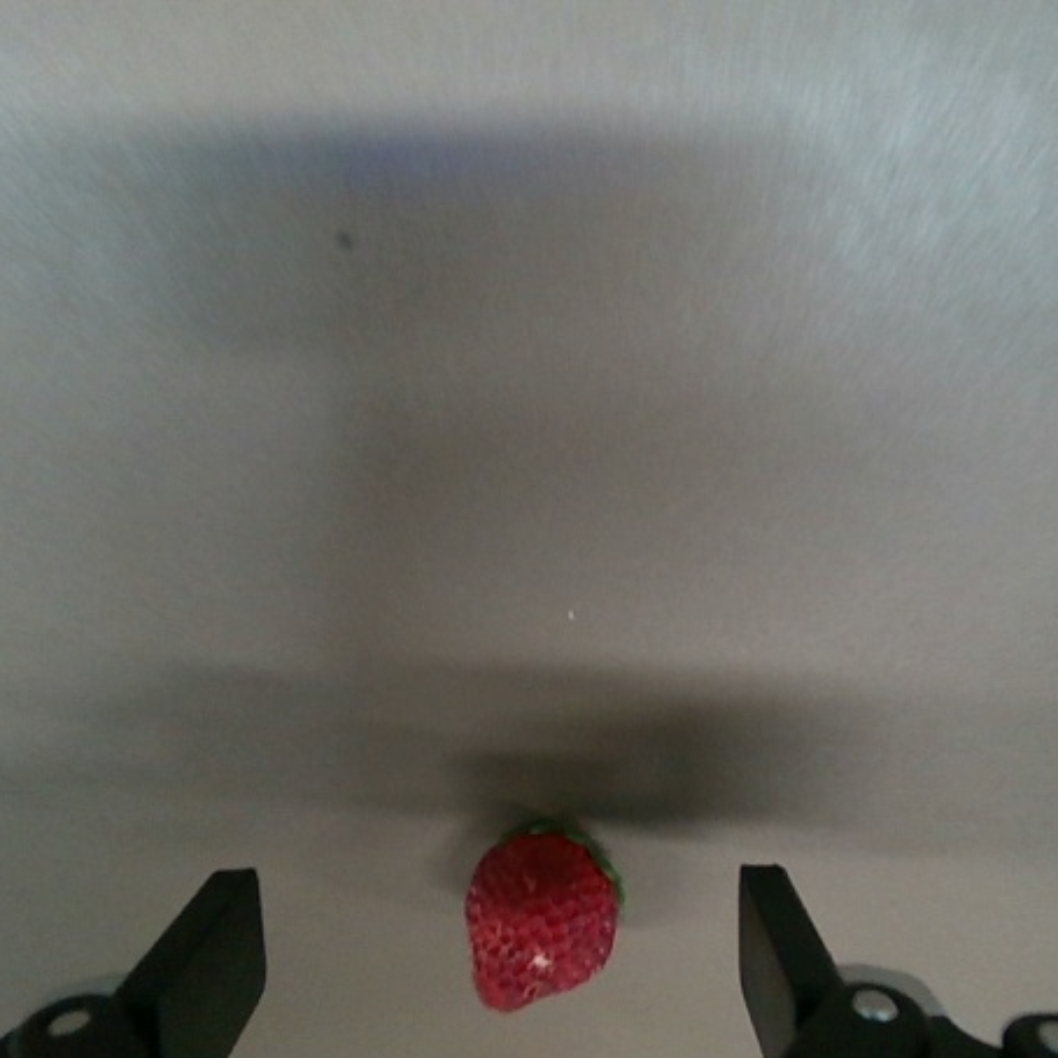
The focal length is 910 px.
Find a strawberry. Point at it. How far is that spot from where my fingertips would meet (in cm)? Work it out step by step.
Where the fingertips would meet: at (501, 891), depth ≈ 16.4 cm
Strawberry: at (546, 886), depth ≈ 18.0 cm
Forward = object depth - fingertip depth = 18.0 - 16.4 = 1.6 cm
Right of the fingertips ≈ 0.8 cm
Down from the fingertips ≈ 0.5 cm
Distance = √(forward² + right² + down²) = √(1.6² + 0.8² + 0.5²) = 1.9 cm
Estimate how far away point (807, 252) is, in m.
0.146
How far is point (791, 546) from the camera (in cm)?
16.5
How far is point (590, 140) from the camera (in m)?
0.143
